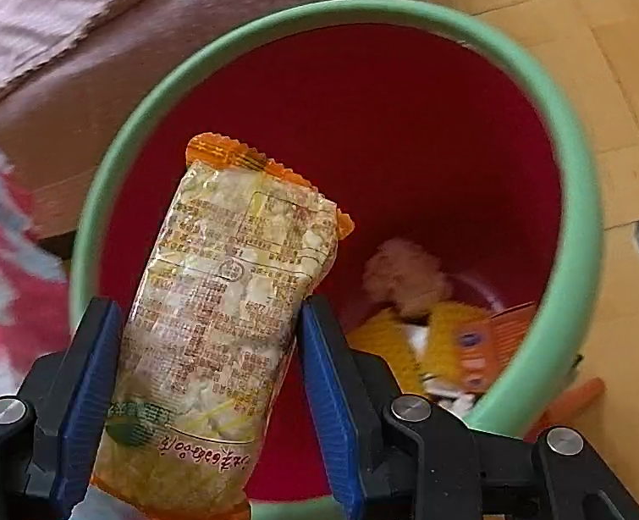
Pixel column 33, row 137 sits 65.9 cm from the camera.
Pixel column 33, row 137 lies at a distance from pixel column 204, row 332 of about 69.4 cm.
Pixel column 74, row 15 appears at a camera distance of 55.6 cm.
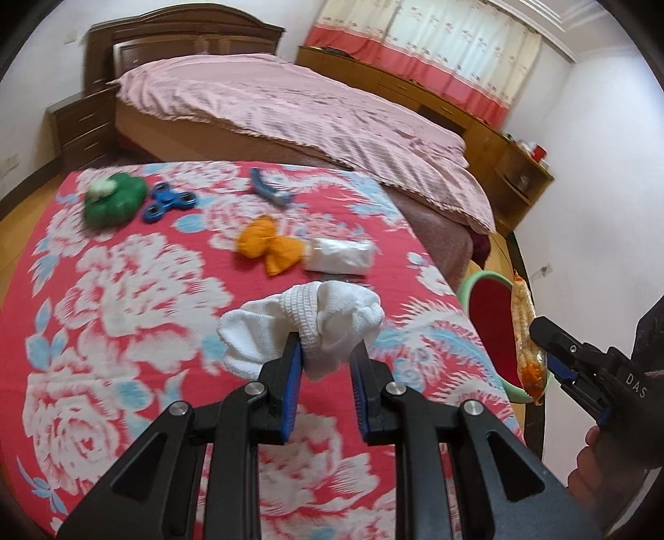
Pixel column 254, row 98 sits 79.4 cm from the camera.
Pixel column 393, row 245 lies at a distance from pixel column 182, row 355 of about 27.8 cm.
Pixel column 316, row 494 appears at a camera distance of 12.9 cm.
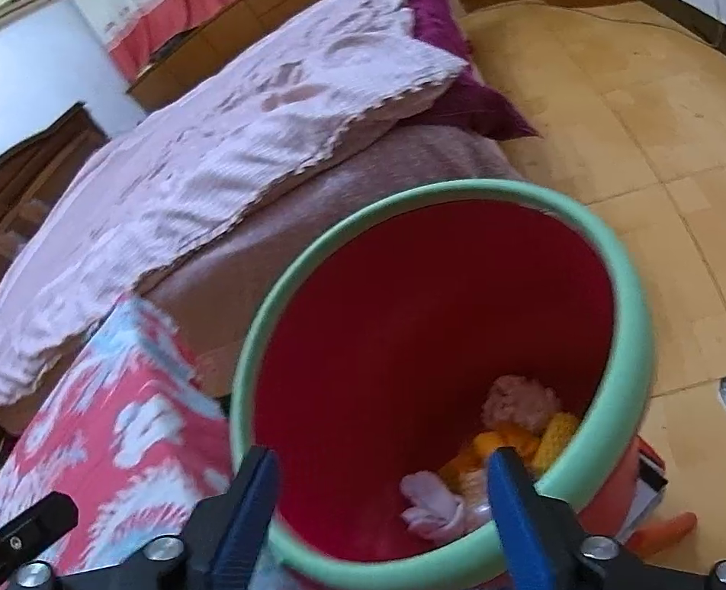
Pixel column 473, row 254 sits 31.8 cm from the camera.
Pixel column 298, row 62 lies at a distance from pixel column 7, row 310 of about 139.4 cm.
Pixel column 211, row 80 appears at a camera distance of 198.2 cm.
